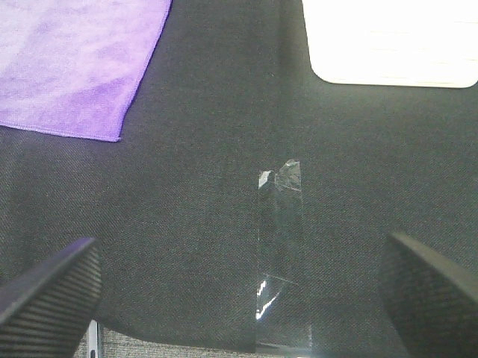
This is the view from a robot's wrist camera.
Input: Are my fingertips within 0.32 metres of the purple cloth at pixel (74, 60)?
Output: No.
